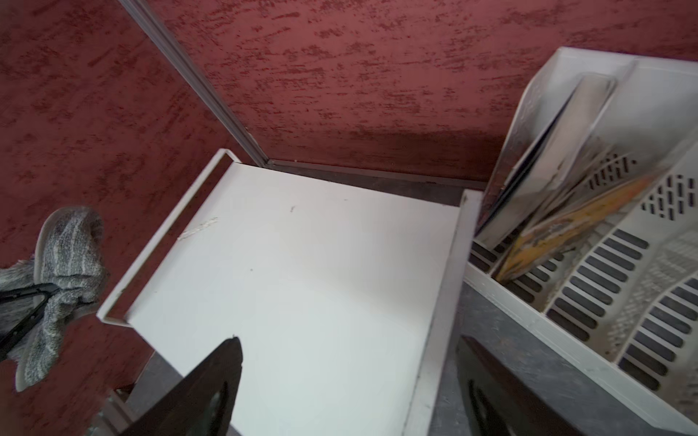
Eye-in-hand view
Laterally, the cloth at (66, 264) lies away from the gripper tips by 29.6 centimetres to the left.
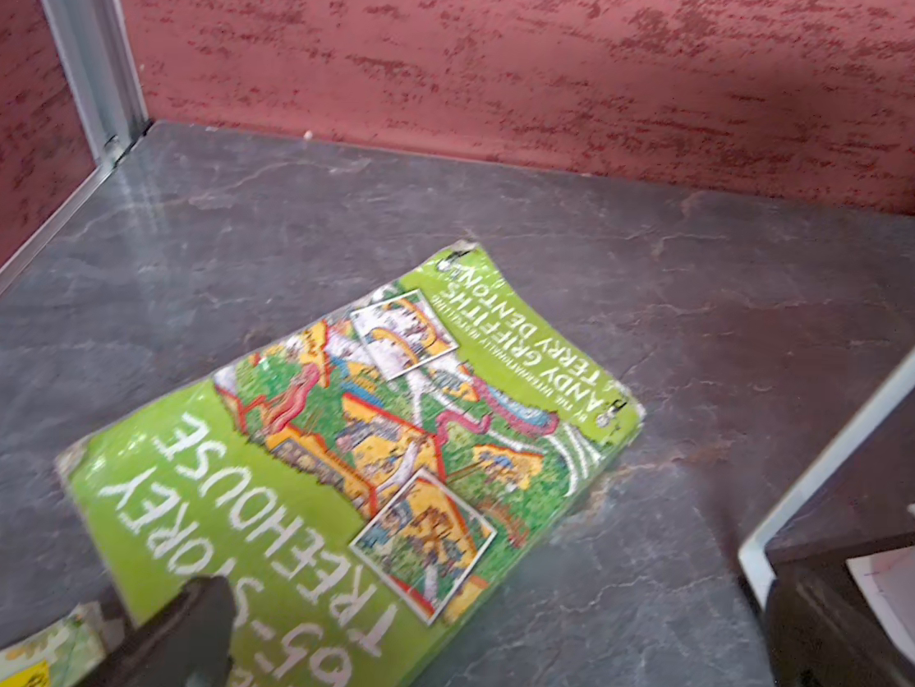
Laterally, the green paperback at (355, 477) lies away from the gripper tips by 5.6 centimetres to the left.
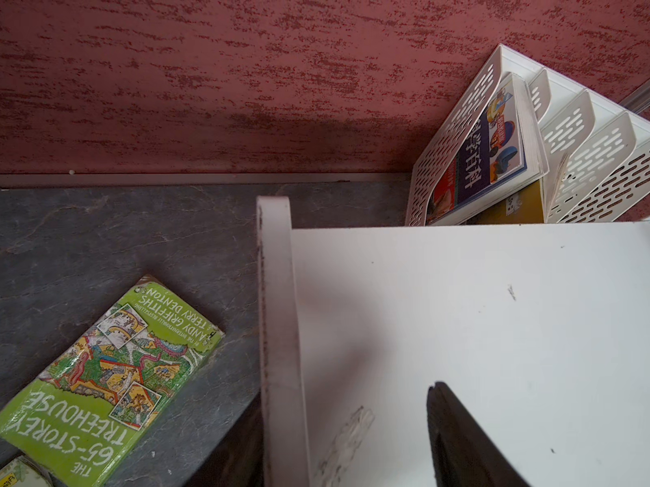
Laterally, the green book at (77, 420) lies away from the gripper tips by 31.4 centimetres to the left.
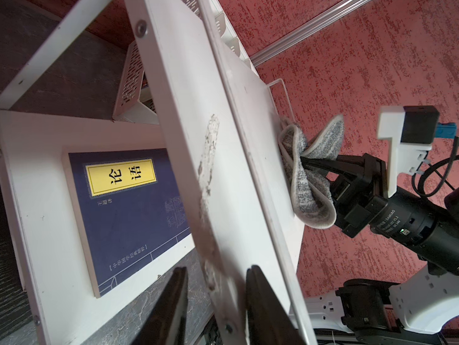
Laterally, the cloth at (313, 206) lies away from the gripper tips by 11.2 centimetres to the right.
